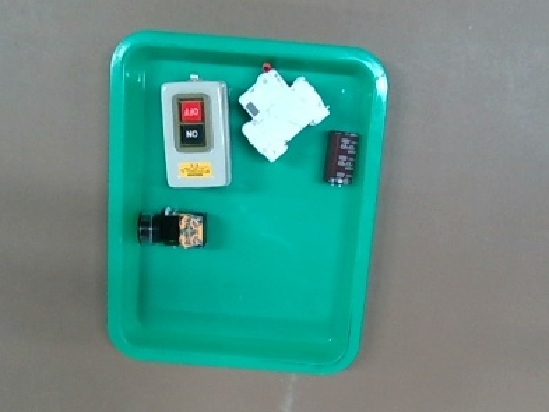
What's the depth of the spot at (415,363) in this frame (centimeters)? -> 58.8cm
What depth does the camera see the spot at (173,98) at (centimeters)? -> 49.8cm
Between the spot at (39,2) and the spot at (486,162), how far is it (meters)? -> 0.469m
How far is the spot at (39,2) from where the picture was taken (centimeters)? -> 53.7cm
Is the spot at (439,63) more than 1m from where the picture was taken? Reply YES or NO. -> NO
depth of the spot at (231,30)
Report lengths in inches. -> 21.1in
